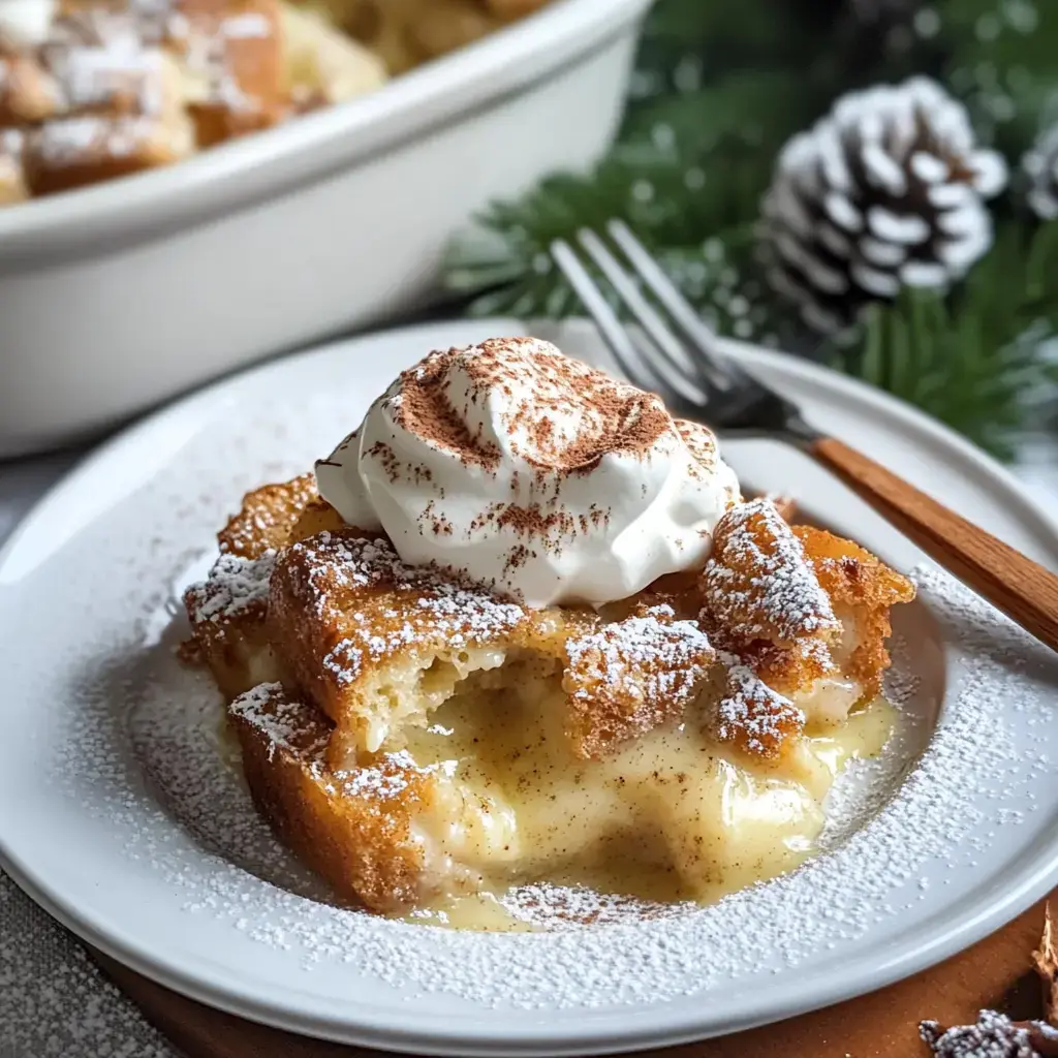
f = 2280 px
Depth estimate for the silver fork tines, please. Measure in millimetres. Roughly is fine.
443
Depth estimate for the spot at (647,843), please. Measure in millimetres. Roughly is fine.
336
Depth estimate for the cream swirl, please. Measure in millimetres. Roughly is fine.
337
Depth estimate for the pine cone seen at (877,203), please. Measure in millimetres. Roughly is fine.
494
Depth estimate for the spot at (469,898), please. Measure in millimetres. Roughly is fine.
329
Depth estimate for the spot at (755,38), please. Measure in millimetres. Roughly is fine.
612
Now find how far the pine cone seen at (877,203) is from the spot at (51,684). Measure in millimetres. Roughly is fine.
226
